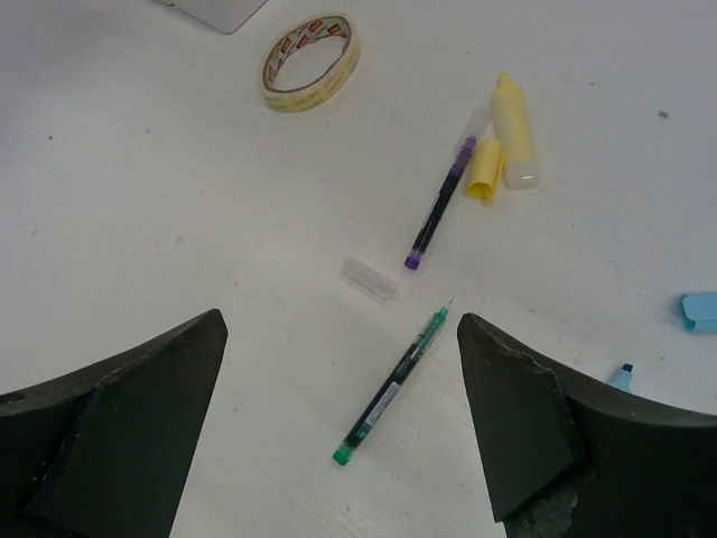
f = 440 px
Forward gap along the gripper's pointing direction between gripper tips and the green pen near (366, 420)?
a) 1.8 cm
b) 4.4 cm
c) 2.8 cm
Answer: a
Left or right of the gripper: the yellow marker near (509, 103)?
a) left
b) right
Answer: b
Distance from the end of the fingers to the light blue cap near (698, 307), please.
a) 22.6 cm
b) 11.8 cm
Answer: a
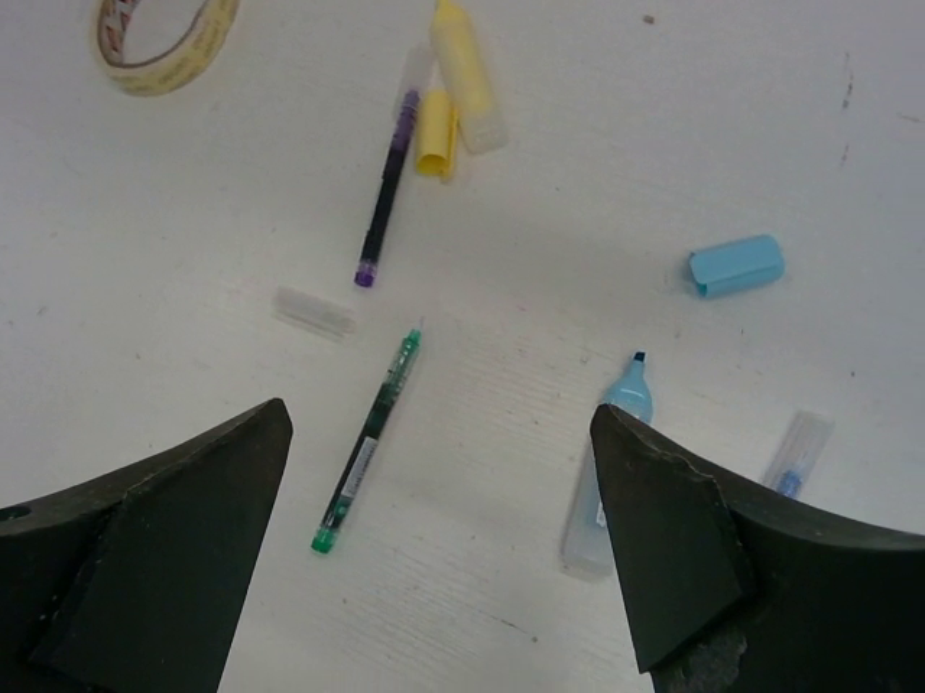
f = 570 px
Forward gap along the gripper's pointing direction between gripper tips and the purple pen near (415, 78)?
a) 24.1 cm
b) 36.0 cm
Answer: a
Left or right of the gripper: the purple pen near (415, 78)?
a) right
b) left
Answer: b
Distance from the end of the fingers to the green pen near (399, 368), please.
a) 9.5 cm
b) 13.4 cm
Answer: b
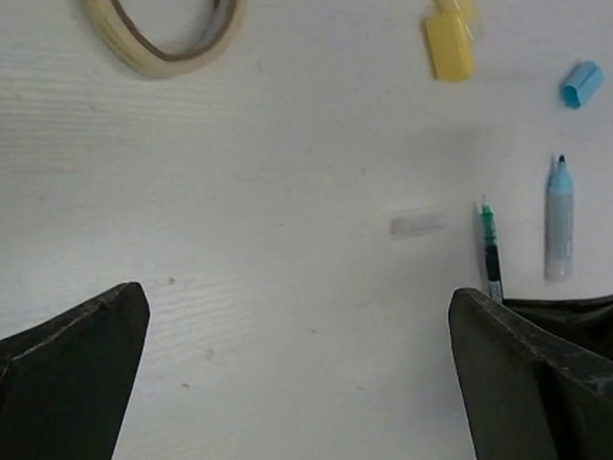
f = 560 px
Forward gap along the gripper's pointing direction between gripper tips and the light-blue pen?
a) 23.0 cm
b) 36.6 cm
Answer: a
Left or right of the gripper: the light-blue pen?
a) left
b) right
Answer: b
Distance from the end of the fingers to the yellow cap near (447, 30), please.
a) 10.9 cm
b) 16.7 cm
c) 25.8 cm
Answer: c
